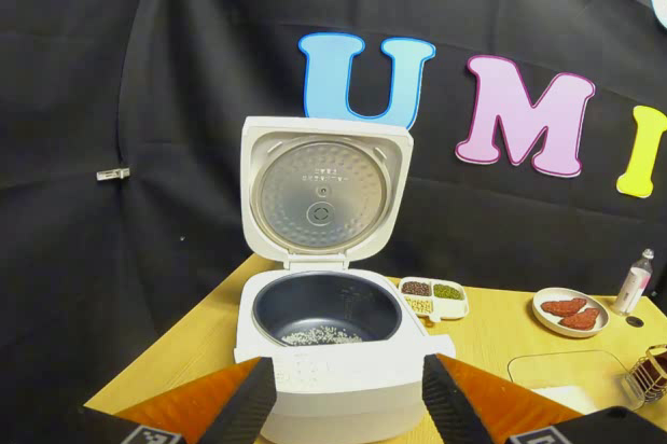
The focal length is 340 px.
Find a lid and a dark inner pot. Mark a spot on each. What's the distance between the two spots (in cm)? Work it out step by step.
Lid: pixel (322, 178), depth ≈ 47.3 cm
Dark inner pot: pixel (322, 307), depth ≈ 55.3 cm
Offset across the image ≈ 23.6 cm
Depth offset = 55.3 - 47.3 = 8.0 cm
Total distance = sqrt(offset across the image^2 + depth offset^2) = sqrt(23.6^2 + 8.0^2) = 24.9 cm
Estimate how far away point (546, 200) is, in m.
0.785
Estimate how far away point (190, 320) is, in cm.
57.0
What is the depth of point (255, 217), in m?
0.484
